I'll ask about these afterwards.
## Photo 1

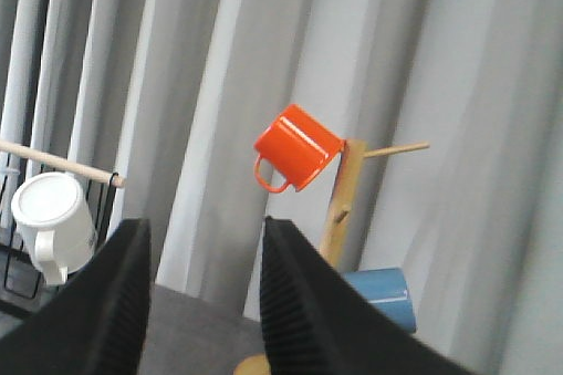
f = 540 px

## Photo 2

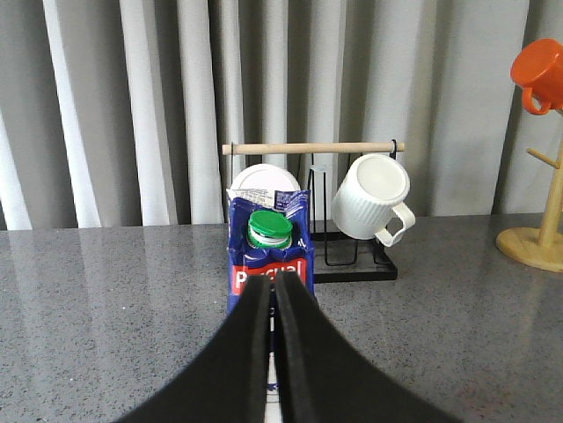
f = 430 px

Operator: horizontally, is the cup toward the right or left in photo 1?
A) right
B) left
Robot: B
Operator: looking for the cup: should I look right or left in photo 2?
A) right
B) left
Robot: A
